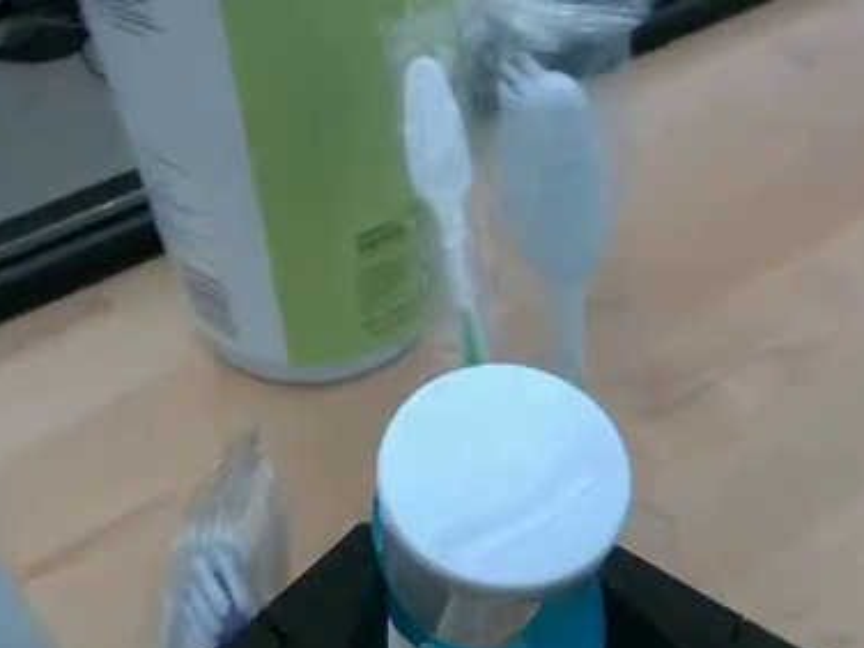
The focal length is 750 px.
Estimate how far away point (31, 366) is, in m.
0.30
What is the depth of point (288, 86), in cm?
18.6
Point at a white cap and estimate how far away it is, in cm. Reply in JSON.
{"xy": [502, 456], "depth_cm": 7.7}
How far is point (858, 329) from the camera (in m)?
0.31
